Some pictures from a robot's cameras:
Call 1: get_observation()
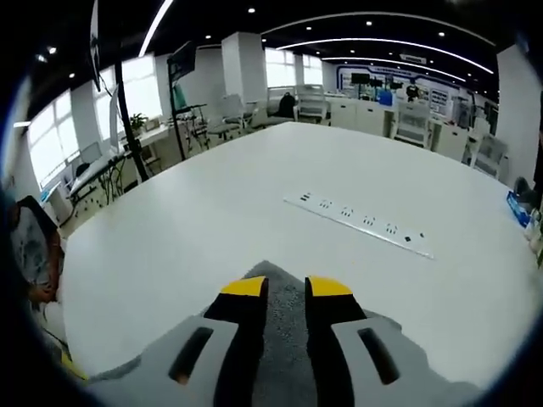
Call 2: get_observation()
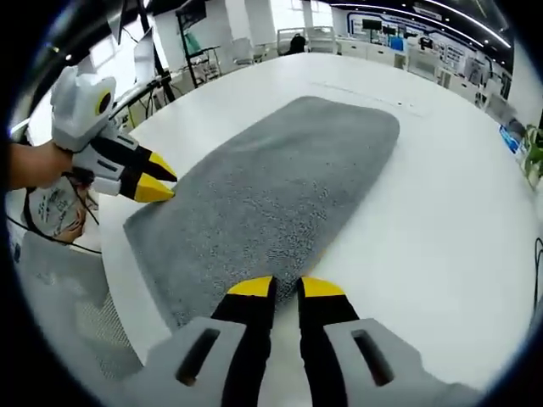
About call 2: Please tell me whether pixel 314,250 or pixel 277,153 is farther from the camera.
Pixel 277,153.
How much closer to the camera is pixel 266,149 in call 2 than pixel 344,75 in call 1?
5687 millimetres.
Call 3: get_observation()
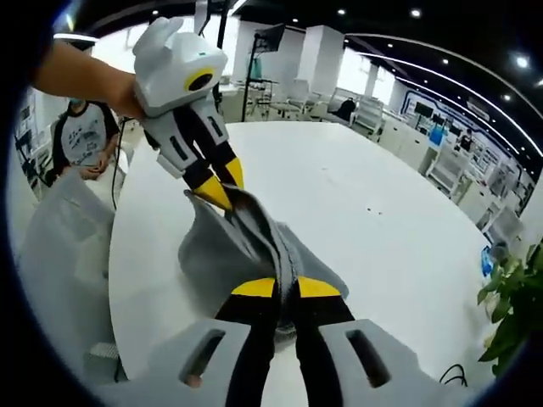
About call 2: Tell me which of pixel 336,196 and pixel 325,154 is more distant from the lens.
Pixel 325,154.
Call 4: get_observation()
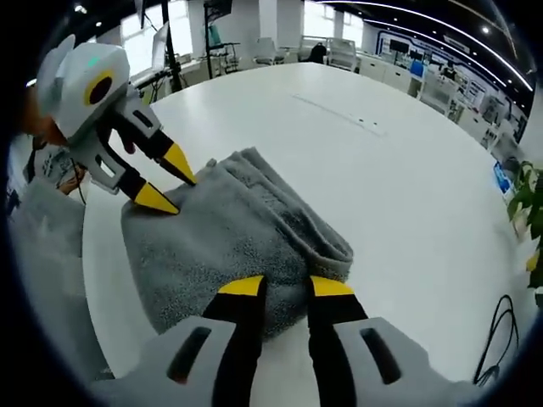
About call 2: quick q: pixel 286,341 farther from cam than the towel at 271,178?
No.
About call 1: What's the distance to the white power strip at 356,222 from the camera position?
Approximately 275 millimetres.
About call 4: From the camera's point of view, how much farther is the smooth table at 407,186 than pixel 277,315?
Approximately 114 millimetres.
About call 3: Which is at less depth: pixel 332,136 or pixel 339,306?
Pixel 339,306.
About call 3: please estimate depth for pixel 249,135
Approximately 686 millimetres.
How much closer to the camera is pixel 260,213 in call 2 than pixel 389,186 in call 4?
72 millimetres.
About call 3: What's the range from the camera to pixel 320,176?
Approximately 513 millimetres.
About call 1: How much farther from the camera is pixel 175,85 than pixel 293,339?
Approximately 1093 millimetres.
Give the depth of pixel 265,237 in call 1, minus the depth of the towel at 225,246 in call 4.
124 millimetres.
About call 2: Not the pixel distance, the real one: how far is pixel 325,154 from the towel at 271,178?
Approximately 62 millimetres.
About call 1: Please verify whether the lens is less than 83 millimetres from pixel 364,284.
No.
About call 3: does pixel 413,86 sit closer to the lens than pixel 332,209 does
No.
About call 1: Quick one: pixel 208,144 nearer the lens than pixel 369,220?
No.
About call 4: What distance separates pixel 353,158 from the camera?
Approximately 255 millimetres.
